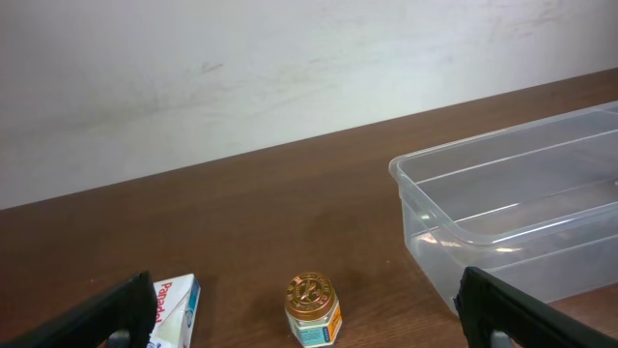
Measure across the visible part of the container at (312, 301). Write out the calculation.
True span ~ 4.0 cm
Edges: (287, 314), (338, 305)
Apparent span = sqrt((338 - 287)**2 + (314 - 305)**2) = 52 px
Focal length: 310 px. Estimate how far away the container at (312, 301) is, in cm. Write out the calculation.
Distance from the camera = focal length * true span / apparent span = 310 * 4.0 / 52 = 23.8 cm
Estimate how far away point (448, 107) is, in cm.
65.6
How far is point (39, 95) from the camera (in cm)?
51.8
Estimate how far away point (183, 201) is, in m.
0.501
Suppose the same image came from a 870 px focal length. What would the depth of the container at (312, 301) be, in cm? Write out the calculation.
Distance from the camera = focal length * true span / apparent span = 870 * 4.0 / 52 = 66.9 cm
